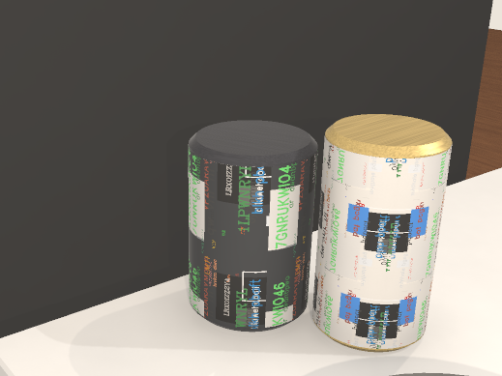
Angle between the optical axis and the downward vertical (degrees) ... 68
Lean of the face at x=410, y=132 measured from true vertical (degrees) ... 90
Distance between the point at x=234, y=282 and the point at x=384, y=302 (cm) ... 8.3
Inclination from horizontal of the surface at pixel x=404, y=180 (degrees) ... 90
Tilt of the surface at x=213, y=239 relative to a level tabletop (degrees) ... 90
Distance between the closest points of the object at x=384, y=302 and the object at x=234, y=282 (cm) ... 0.4
